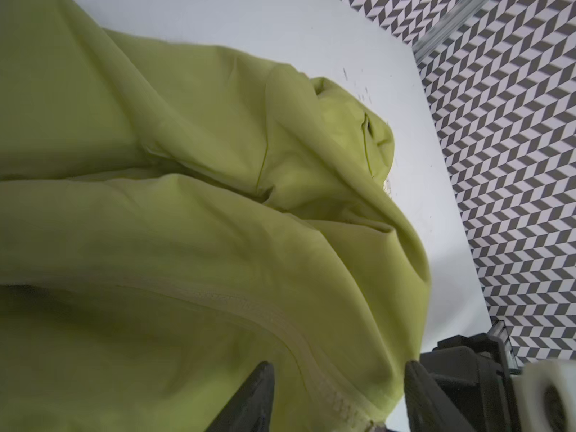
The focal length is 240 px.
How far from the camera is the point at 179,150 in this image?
0.207m

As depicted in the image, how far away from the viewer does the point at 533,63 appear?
445 millimetres

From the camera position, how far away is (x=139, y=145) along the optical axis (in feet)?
0.690

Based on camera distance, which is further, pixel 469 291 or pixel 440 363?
pixel 469 291

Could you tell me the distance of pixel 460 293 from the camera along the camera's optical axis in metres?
0.446

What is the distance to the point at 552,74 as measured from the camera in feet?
1.382

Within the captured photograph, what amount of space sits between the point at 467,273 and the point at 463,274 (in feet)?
0.075

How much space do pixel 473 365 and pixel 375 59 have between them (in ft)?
1.800

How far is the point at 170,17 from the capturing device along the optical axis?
0.297m

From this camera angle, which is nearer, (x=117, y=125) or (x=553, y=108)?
(x=117, y=125)

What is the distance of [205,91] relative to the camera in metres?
0.243

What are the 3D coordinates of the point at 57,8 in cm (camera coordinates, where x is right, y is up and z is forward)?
(-14.9, 12.7, 20.5)

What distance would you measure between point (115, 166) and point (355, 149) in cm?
22.9

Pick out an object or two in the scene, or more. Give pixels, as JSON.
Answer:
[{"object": "jacket", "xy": [186, 224]}]

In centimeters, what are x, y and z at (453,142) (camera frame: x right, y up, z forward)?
(44.1, 18.5, 58.7)

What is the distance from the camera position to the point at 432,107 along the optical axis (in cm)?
62.7

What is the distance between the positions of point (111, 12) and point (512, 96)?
0.692 m

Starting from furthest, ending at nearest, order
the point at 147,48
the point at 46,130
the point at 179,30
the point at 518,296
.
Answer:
the point at 518,296 > the point at 179,30 > the point at 147,48 > the point at 46,130
